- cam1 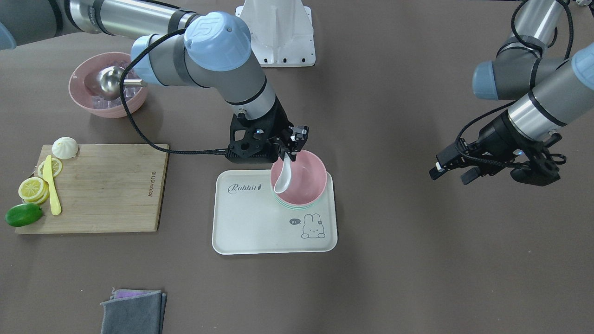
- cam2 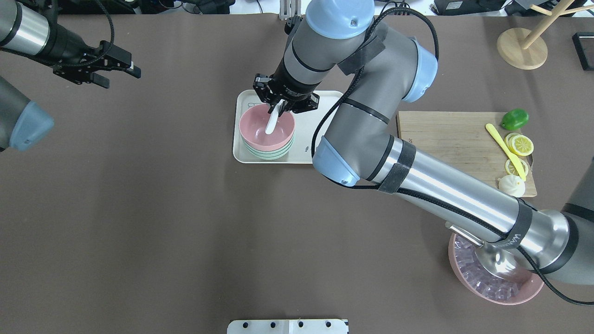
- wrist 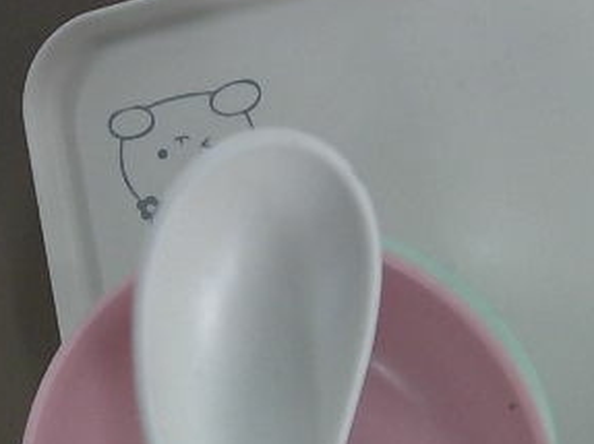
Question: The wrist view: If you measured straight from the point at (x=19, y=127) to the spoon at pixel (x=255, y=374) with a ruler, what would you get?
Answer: It comes to 8.9 inches.

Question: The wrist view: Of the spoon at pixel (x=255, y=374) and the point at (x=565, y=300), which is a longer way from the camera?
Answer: The point at (x=565, y=300), I'd say.

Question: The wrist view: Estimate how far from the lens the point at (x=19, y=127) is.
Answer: Estimated at 14.3 inches.

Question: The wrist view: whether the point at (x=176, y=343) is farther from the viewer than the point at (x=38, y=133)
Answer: Nope

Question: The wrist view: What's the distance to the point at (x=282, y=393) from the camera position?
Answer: 6.7 inches.

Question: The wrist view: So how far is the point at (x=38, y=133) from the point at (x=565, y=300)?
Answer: 7.7 inches or so.

